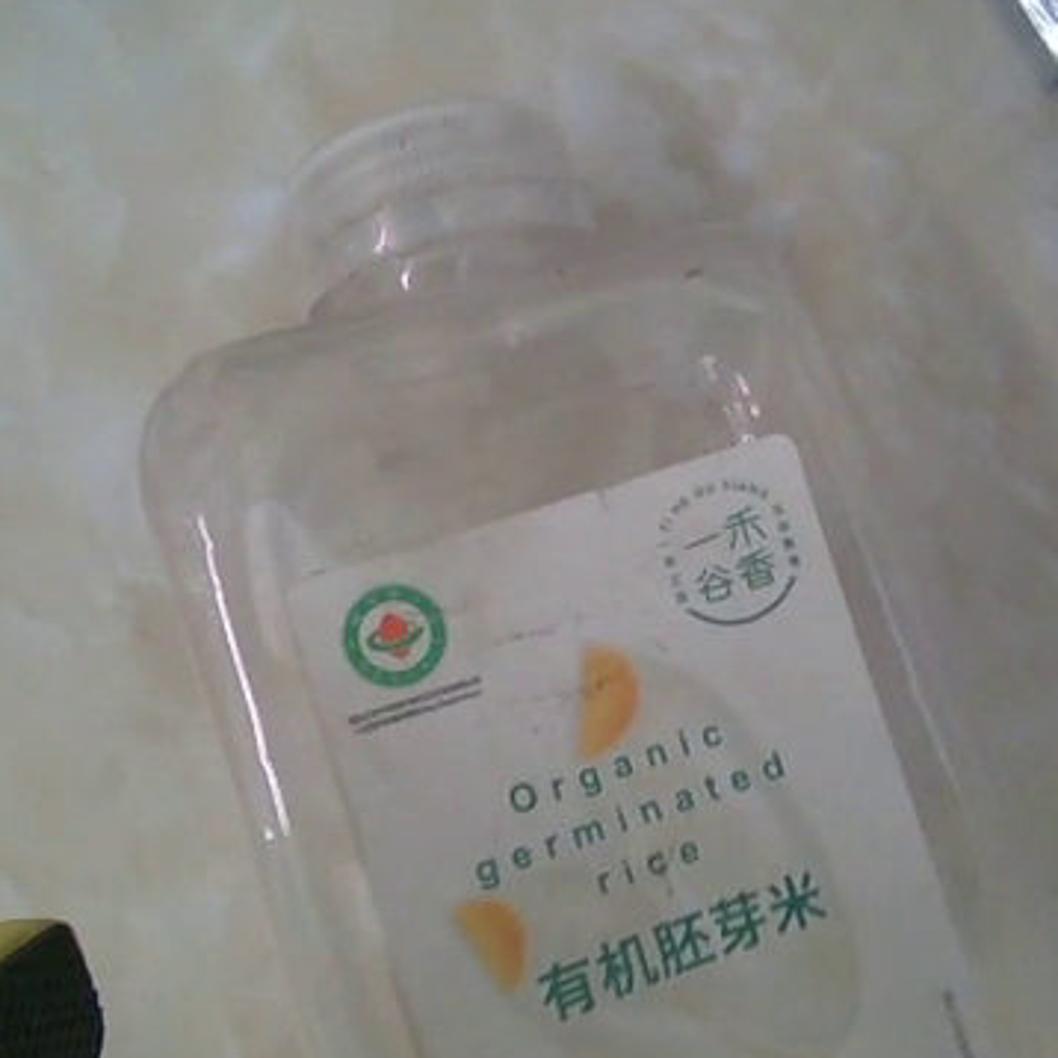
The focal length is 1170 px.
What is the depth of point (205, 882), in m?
0.170
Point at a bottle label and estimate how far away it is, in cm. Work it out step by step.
Location: (678, 958)
Edge pixels: (394, 960), (911, 802)
Size in the image = √((911 - 394)² + (960 - 802)²) = 541 px
True size ≈ 6.0 cm
Distance from the camera = focal length × true size / size in the image = 1170 × 6.0 / 541 = 13.0 cm
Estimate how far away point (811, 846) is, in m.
0.131
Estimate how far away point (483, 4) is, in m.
0.192
